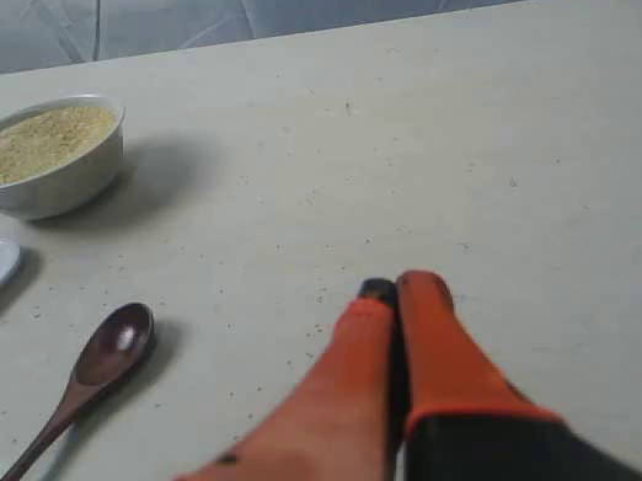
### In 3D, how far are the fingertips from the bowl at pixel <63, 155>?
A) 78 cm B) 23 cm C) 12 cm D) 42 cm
D) 42 cm

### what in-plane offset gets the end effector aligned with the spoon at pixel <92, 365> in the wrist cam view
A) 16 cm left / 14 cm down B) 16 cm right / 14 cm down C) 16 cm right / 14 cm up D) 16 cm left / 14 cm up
A) 16 cm left / 14 cm down

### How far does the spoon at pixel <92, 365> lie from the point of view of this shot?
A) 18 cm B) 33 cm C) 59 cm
B) 33 cm

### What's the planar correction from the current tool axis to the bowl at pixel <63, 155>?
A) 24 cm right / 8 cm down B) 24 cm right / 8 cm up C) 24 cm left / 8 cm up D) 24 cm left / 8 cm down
D) 24 cm left / 8 cm down

